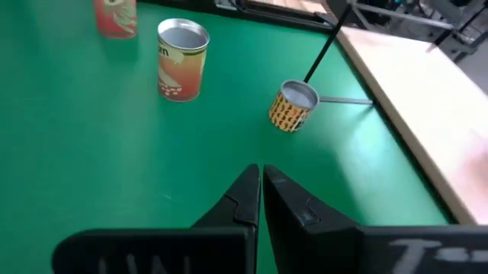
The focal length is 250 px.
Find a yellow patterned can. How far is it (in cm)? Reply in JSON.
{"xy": [295, 102], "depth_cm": 37.9}
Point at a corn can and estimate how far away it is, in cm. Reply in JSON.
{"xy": [184, 37], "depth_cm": 34.6}
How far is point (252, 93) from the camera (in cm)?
44.7
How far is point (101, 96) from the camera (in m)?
0.356
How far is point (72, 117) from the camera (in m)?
0.322
